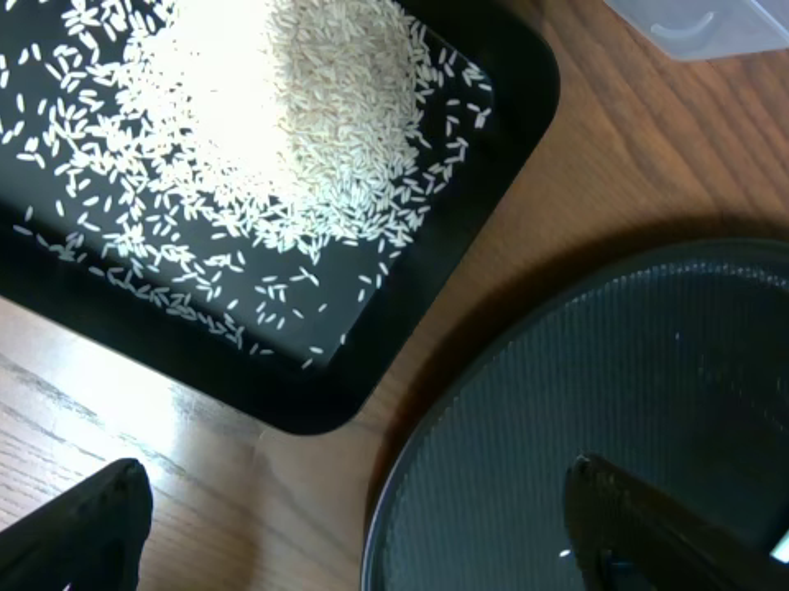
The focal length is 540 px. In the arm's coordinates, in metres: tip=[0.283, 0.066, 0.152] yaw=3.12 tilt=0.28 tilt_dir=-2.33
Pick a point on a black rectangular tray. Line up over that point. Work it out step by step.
Black rectangular tray: at (301, 399)
Going straight down, the gripper lands at: (291, 284)
Error right in the image ≈ 0.002 m
Error up in the image ≈ -0.052 m
Image right, in the arm's axes = (cos(yaw), sin(yaw)) = (cos(3.12), sin(3.12)) = (-1.000, 0.022)
Image up, in the arm's axes = (-sin(yaw), cos(yaw)) = (-0.022, -1.000)
Move = error right × image right + error up × image up = 0.002 × (-1.000, 0.022) + (-0.052) × (-0.022, -1.000) = (-0.001, 0.052) m
Goal = tip + move = (0.283, 0.066) + (-0.001, 0.052) = (0.282, 0.118) m
Length of the move = √((-0.001)² + 0.052²) = 0.052 m
Lined up before moving (within 0.02 m)? 0.052 ≥ 0.02, so no
